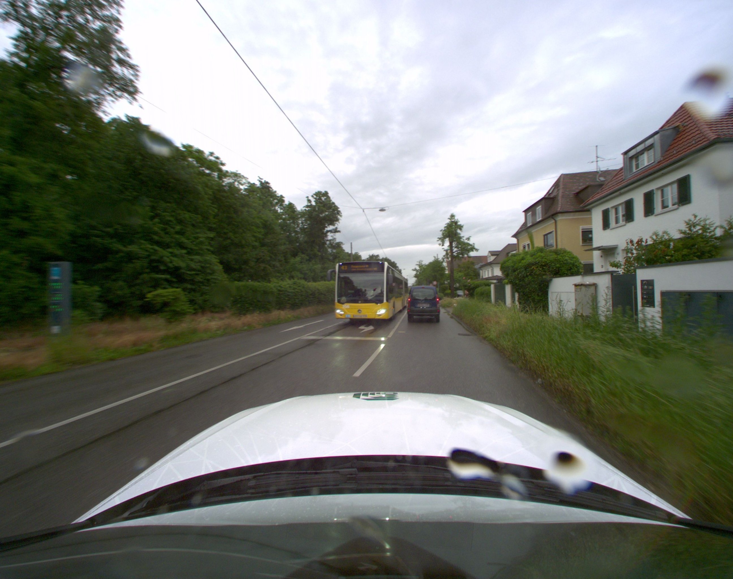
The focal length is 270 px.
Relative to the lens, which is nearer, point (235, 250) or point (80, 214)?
point (80, 214)

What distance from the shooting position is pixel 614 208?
17448 mm

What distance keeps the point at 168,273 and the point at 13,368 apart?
10.4 metres

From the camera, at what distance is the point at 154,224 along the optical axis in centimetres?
1394

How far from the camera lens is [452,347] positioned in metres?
7.11

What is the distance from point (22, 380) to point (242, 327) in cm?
658

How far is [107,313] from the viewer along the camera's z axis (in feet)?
42.7

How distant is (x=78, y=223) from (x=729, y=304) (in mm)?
21160

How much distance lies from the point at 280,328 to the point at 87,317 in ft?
19.5

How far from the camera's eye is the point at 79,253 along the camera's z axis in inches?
484

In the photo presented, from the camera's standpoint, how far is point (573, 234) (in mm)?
23861

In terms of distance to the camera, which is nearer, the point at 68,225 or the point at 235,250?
the point at 68,225

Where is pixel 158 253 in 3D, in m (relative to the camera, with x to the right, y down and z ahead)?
(-11.34, -1.81, 14.59)

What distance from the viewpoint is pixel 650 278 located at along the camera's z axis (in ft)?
23.3

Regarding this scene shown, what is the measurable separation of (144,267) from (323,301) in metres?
11.5

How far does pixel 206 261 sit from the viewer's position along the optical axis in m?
16.6

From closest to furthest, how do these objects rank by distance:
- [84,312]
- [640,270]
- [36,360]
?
[36,360]
[640,270]
[84,312]

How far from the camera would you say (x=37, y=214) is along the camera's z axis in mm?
9259

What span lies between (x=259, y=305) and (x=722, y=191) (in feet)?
68.7

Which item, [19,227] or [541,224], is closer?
[19,227]

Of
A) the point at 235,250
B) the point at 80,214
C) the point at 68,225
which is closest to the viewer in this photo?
the point at 68,225

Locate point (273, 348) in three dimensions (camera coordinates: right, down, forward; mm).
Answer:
(-2575, 1577, 7215)

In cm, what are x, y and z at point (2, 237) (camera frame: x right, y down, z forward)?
(-1216, -164, 902)
